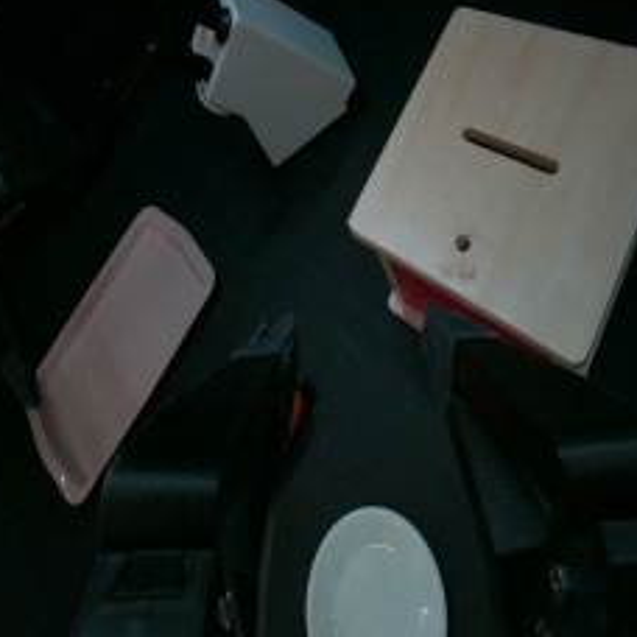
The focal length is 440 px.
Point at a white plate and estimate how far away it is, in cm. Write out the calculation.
Position in the image: (372, 574)
Edges: (311, 572), (437, 572)
Size in the image = 437 − 311 = 126 px
True size ≈ 9.1 cm
Depth = focal length × true size / size in the image = 440 × 9.1 / 126 = 31.8 cm
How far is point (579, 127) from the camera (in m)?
0.243
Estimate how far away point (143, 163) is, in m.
0.595
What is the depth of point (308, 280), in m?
0.427
